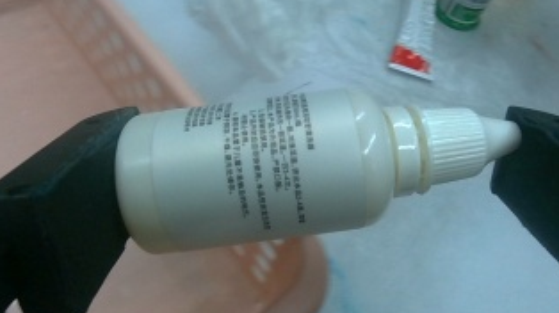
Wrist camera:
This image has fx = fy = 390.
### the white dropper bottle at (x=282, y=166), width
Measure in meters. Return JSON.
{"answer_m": 0.027}

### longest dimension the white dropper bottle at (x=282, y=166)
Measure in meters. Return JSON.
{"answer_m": 0.078}

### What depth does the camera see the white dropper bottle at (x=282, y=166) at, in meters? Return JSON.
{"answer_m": 0.068}

